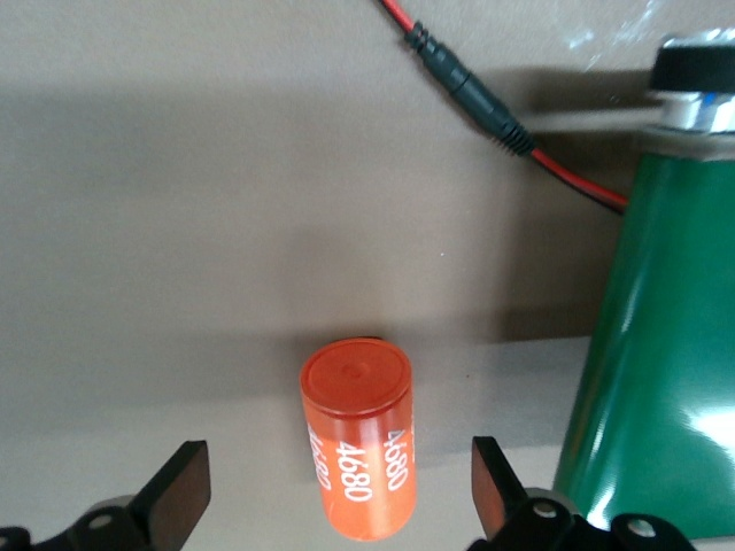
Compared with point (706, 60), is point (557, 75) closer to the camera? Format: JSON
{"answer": false}
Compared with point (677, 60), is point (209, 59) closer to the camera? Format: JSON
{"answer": false}
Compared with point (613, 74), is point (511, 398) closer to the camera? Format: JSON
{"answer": false}
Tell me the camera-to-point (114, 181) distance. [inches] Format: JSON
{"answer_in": 6.3}
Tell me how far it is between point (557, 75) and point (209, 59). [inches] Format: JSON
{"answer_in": 4.7}
